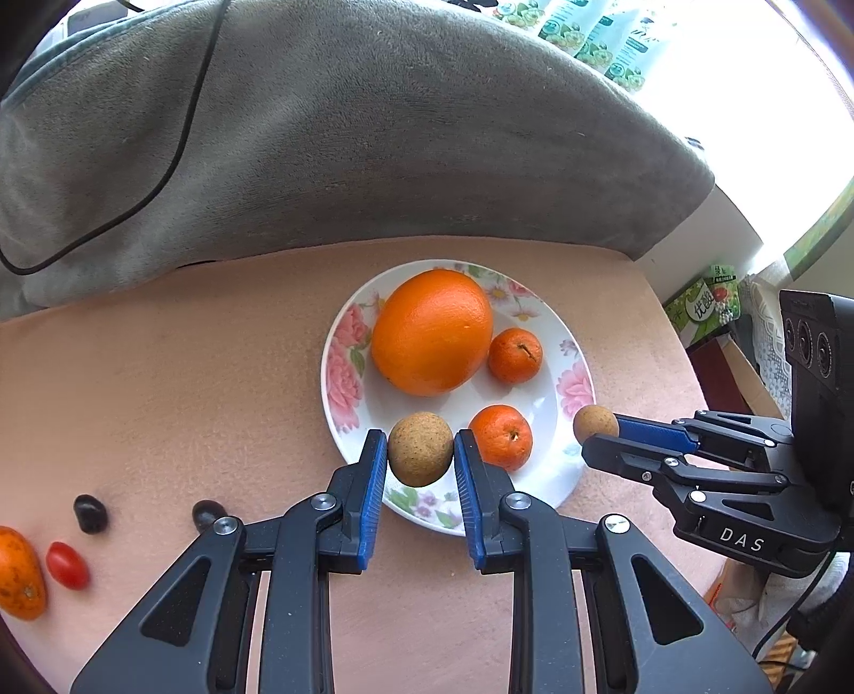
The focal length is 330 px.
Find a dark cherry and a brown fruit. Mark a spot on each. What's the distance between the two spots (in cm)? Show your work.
Dark cherry: at (206, 512), depth ≈ 12.6 cm
Brown fruit: at (419, 439), depth ≈ 11.7 cm
Difference in the image plane ≈ 11.9 cm
Depth difference = 12.6 − 11.7 = 0.9 cm
Distance = √(difference in the image plane² + depth difference²) = √(11.9² + 0.9²) = 11.9 cm
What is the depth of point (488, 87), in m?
0.135
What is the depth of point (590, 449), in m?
0.148
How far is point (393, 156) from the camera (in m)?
0.162
